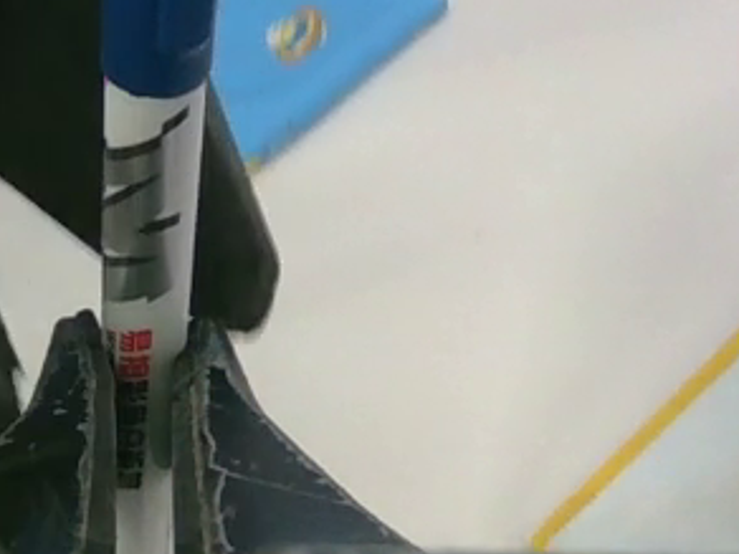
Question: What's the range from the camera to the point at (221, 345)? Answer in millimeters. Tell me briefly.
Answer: Looks like 131 mm.

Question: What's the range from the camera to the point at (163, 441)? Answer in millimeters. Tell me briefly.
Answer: Looks like 98 mm.

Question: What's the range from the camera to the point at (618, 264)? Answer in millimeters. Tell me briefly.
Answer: Looks like 580 mm.

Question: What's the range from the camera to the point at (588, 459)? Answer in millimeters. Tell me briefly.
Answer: Looks like 507 mm.

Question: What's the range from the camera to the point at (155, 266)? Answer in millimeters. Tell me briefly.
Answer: Looks like 116 mm.

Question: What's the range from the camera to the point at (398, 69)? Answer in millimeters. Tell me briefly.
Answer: Looks like 663 mm.

